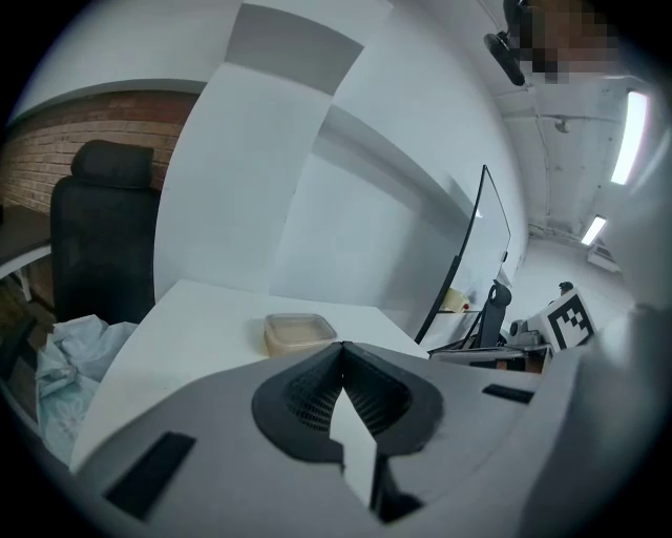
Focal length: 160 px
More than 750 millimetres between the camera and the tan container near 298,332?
No
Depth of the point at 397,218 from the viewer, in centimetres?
~82.4 centimetres
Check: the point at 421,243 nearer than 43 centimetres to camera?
No
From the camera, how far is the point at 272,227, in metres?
~0.446 metres
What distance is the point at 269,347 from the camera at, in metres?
~0.283 metres
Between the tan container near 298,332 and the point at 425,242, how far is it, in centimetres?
~99.3 centimetres
